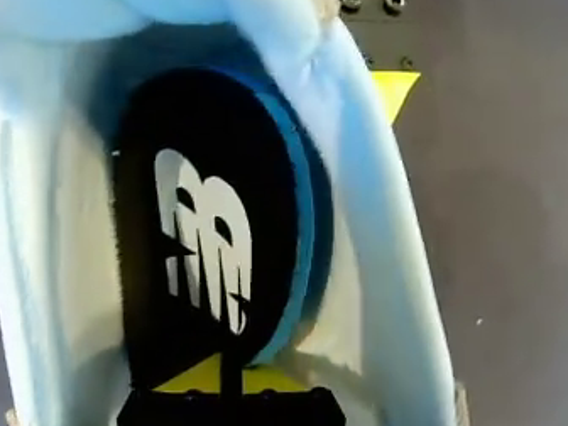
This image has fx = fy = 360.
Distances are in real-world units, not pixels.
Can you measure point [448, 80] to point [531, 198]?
Around 68 mm

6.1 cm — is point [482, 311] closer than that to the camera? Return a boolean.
False

